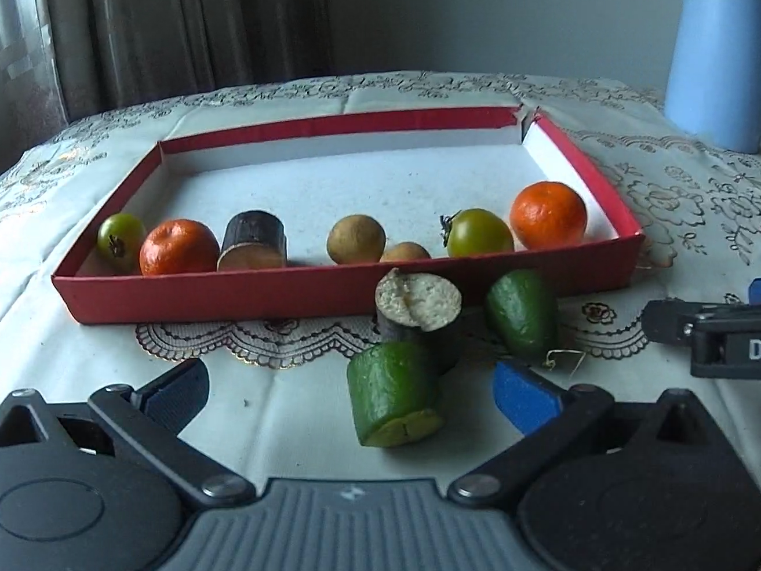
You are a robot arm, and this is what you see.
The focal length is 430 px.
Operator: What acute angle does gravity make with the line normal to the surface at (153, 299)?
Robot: Around 86°.
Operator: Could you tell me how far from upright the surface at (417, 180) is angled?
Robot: Around 88°.
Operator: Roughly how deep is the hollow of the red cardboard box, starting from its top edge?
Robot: Around 3 cm.
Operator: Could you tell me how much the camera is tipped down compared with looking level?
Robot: Around 41°.
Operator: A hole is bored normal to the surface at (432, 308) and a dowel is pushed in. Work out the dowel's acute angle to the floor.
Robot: Around 89°.
